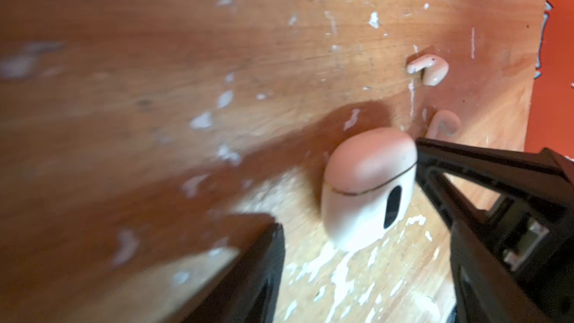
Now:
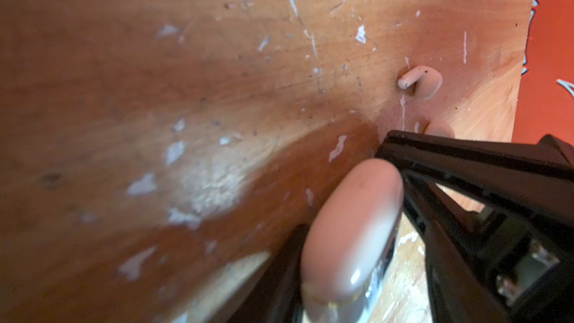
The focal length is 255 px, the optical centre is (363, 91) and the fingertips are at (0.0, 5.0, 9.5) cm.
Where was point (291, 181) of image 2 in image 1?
[312, 142]
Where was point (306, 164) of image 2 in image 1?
[324, 129]
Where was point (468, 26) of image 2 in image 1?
[476, 23]
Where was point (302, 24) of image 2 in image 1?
[324, 6]
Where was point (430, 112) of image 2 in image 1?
[438, 101]
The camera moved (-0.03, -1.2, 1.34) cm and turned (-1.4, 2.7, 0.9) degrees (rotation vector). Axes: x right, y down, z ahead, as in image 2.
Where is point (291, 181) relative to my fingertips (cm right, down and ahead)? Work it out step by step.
Match in image 1: (312, 142)
Lens distortion: small
With the camera's turn undone = (312, 142) rotated by (1.4, -2.7, -0.9) degrees = (300, 137)
Shift in y = 137 - 181 = -44 px
Pixels from centre = 137 - 91 = 46 px
Depth = (focal length · move down - pixels from centre · move ahead) / shift = (255 · (-1.2) - 46 · 1.34) / (-44) = (-306 - 61.64) / (-44) = -367.64 / (-44) = 8.4 cm
Right of the camera ≈ -2.4 cm
Down from the camera ≈ 2.8 cm
Offset = (right, down, depth) - fingertips = (-2.4, 2.8, 8.4) - (0.0, 5.0, 9.5) = (-2.4, -2.2, -1.1) cm
Would closing now pinch that exact spot? no
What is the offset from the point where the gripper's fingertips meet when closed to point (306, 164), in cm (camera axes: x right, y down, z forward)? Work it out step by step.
Match in image 1: (324, 129)
Lens distortion: small
With the camera's turn undone = (324, 129) rotated by (1.4, -2.7, -0.9) degrees = (312, 124)
Shift in y = 124 - 164 = -40 px
Pixels from centre = 124 - 91 = 33 px
Depth = (focal length · move down - pixels from centre · move ahead) / shift = (255 · (-1.2) - 33 · 1.34) / (-40) = (-306 - 44.22) / (-40) = -350.22 / (-40) = 8.8 cm
Right of the camera ≈ -2.0 cm
Down from the camera ≈ 2.3 cm
Offset = (right, down, depth) - fingertips = (-2.0, 2.3, 8.8) - (0.0, 5.0, 9.5) = (-2.0, -2.7, -0.7) cm
Would closing now pinch that exact spot? no
